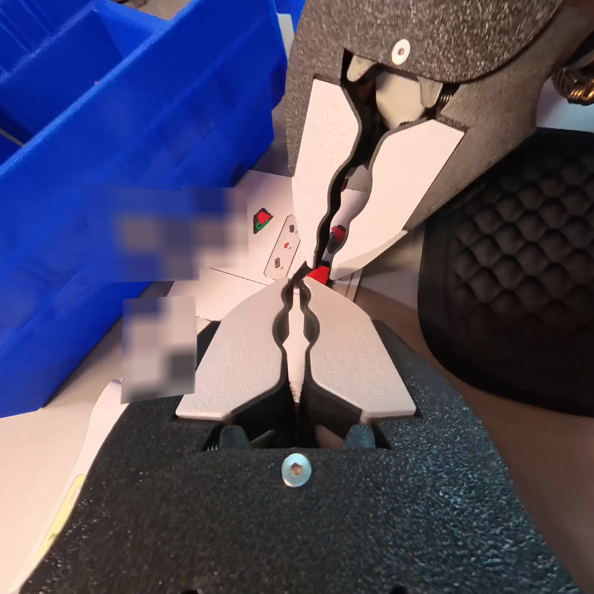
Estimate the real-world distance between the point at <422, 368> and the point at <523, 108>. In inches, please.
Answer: approx. 3.6 inches
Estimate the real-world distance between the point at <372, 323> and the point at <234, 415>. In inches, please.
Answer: approx. 2.3 inches
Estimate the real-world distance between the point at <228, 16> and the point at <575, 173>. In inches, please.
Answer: approx. 8.6 inches
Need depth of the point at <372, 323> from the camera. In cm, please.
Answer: approx. 9.4 centimeters
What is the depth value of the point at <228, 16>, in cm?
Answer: approx. 12.4 centimeters
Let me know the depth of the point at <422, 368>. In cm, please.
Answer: approx. 7.5 centimeters
